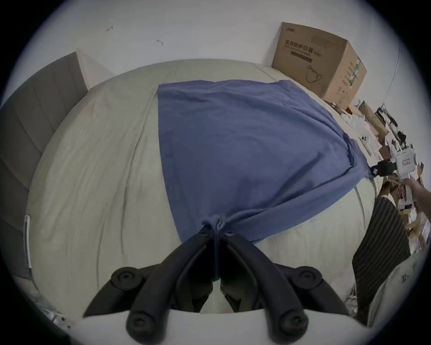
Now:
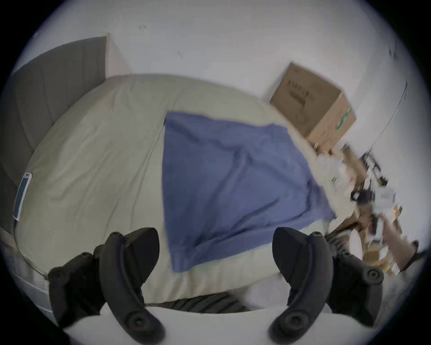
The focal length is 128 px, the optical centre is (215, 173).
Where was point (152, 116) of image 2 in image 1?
[137, 103]
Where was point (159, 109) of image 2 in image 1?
[145, 95]
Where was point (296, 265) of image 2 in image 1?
on the gripper
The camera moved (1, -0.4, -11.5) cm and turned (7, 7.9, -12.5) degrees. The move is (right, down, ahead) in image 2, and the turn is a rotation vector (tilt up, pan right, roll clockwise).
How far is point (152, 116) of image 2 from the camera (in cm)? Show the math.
Same point in image 1: (137, 103)
Lens distortion: too large to triangulate
Estimated depth ≈ 38.4 cm
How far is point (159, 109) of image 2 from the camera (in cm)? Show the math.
Same point in image 1: (145, 95)
Lens distortion: too large to triangulate
Estimated depth ≈ 42.1 cm
